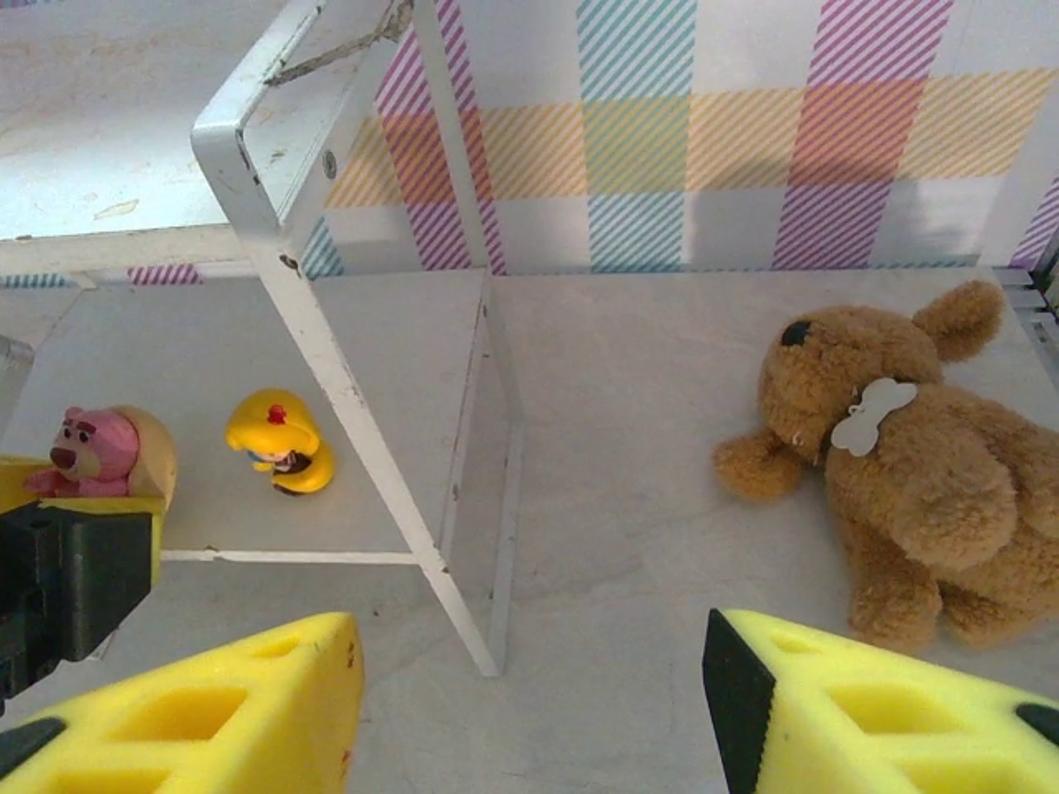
Query: will need to grip the yellow toy at pixel (270, 425), how wide is it
Result: 0.054 metres.
Query: From the camera, how far is the pink toy at pixel (93, 454)?
Result: 0.283 metres.
Query: distance camera the yellow toy at pixel (270, 425)
Result: 0.279 metres.
